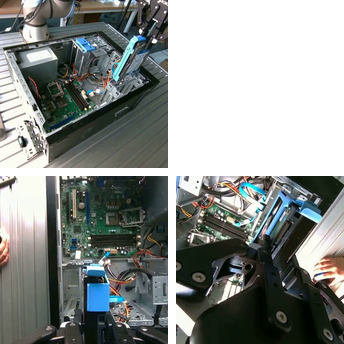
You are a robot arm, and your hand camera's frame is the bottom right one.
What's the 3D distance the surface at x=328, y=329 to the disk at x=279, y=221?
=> 11.8 centimeters
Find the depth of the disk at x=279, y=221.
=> 15.6 centimeters
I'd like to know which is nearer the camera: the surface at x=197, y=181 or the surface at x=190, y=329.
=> the surface at x=190, y=329
